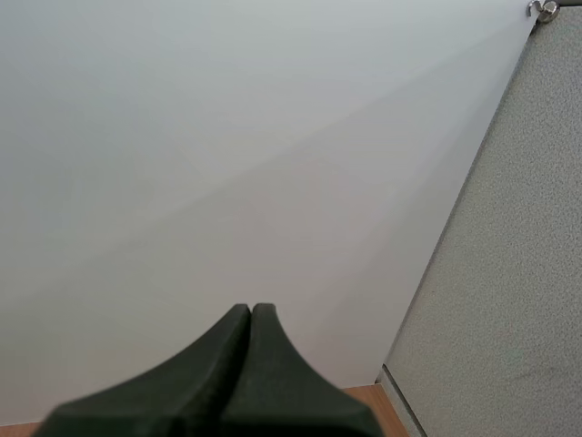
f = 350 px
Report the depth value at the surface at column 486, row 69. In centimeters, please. Around 42.1 centimeters.
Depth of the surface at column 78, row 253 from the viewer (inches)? Around 15.1 inches.
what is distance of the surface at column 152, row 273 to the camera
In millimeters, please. Around 423 millimeters.
